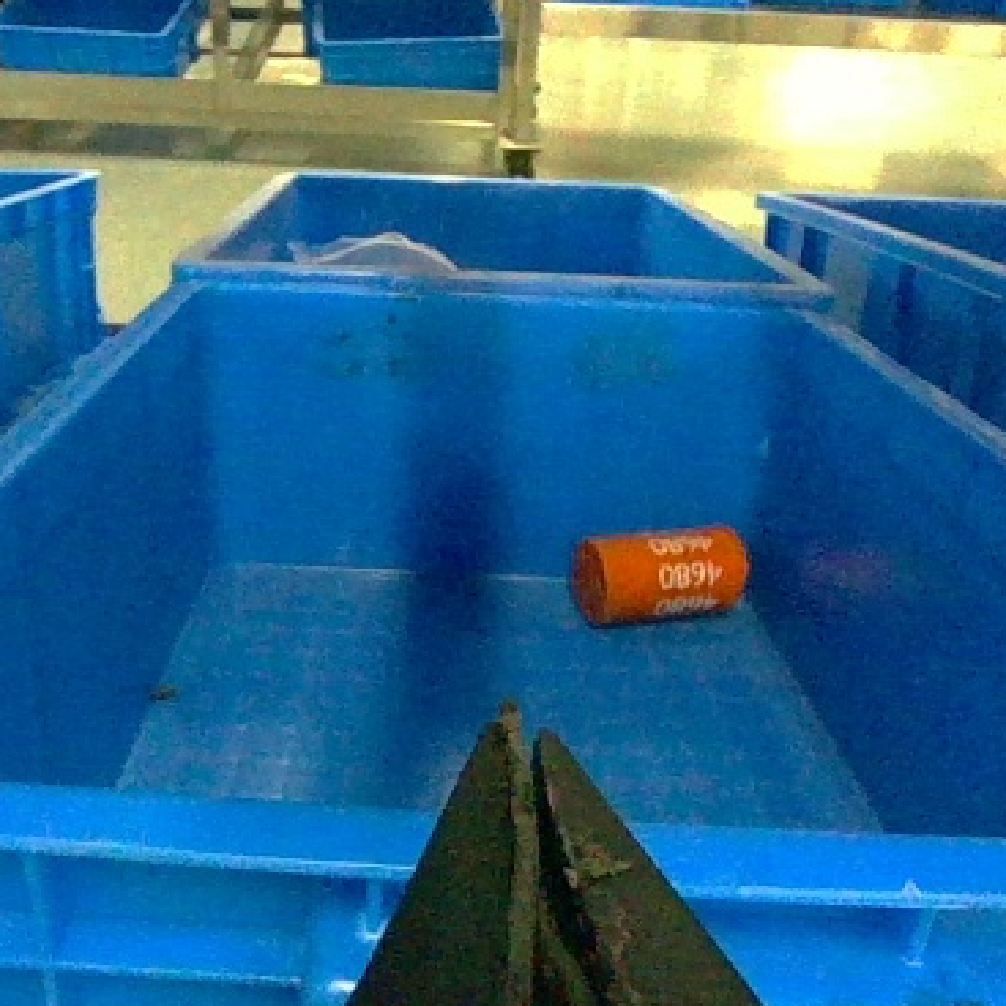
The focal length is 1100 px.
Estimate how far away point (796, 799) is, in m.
0.434
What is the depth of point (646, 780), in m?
0.448
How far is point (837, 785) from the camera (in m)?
0.439
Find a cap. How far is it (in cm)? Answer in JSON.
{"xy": [660, 569], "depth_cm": 54.4}
